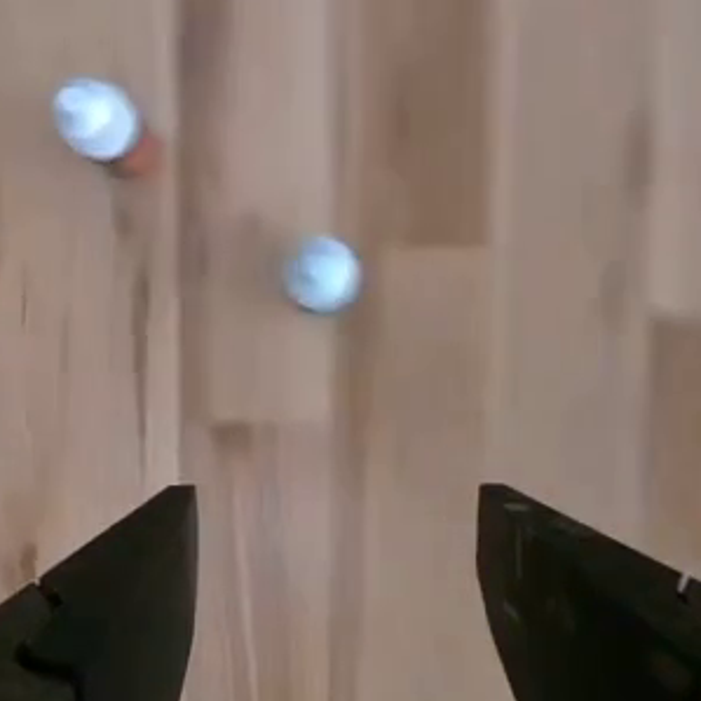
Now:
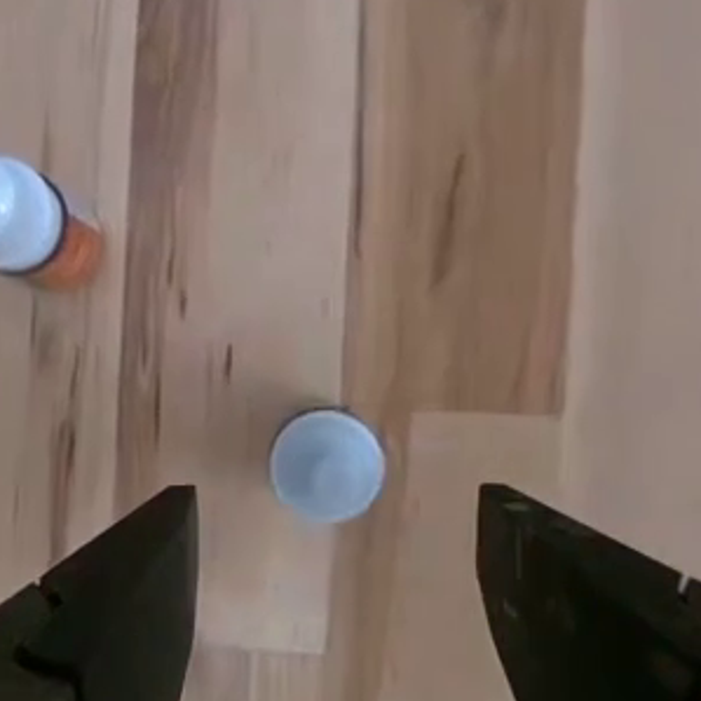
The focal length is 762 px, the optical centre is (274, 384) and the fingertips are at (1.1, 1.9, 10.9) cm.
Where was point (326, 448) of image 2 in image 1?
[319, 253]
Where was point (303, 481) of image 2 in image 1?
[305, 274]
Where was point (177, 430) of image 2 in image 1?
[220, 273]
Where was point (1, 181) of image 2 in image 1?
[104, 95]
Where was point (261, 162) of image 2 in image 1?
[268, 80]
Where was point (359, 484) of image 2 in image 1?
[349, 280]
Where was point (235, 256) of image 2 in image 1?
[254, 147]
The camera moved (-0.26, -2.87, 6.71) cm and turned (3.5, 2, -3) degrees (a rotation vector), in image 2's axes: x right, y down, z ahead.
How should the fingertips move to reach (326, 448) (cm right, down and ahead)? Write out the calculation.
Match in image 1: (319, 253)
Lens distortion: small
Corrected for the turn = (319, 253) rotated by (-3.5, -2, 3) degrees = (298, 302)
Parallax in y = 302 - 448 = -146 px
Pixels from centre = 302 - 384 = -82 px
Depth = (focal length × move down - pixels from centre × move ahead) / parallax = (762 × (-2.87) - (-82) × 6.71) / (-146) = (-2186.94 - (-550.22)) / (-146) = -1636.72 / (-146) = 11.2 cm
Right of the camera = (x - centre x) × depth / focal length = (326 - 274) × 11.2 / 762 = 0.8 cm
Down from the camera = (y - centre y) × depth / focal length = (448 - 384) × 11.2 / 762 = 0.9 cm
From the fingertips = (right, down, depth) - fingertips = (0.8, 0.9, 11.2) - (1.1, 1.9, 10.9) = (-0.3, -1.0, 0.3) cm
Would closing now pinch that exact spot? maybe
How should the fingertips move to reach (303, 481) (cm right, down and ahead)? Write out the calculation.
Match in image 1: (305, 274)
Lens distortion: small
Corrected for the turn = (305, 274) rotated by (-3.5, -2, 3) degrees = (283, 322)
Parallax in y = 322 - 481 = -159 px
Pixels from centre = 322 - 384 = -62 px
Depth = (focal length × move down - pixels from centre × move ahead) / parallax = (762 × (-2.87) - (-62) × 6.71) / (-159) = (-2186.94 - (-416.02)) / (-159) = -1770.92 / (-159) = 11.1 cm
Right of the camera = (x - centre x) × depth / focal length = (303 - 274) × 11.1 / 762 = 0.4 cm
Down from the camera = (y - centre y) × depth / focal length = (481 - 384) × 11.1 / 762 = 1.4 cm
From the fingertips = (right, down, depth) - fingertips = (0.4, 1.4, 11.1) - (1.1, 1.9, 10.9) = (-0.7, -0.5, 0.2) cm
Would closing now pinch that exact spot? yes
